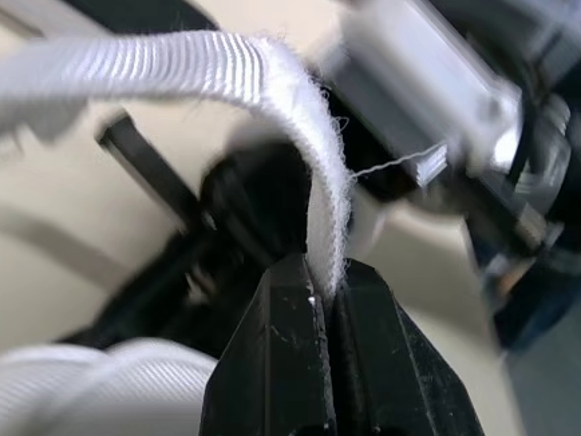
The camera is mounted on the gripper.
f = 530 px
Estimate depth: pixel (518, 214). 132 millimeters, roughly.
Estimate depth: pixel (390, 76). 121 millimeters, roughly.
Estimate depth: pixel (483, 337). 277 millimeters, roughly.
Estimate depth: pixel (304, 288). 75 millimeters, roughly.
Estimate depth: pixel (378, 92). 122 millimeters, roughly.
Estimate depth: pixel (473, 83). 121 millimeters, roughly.
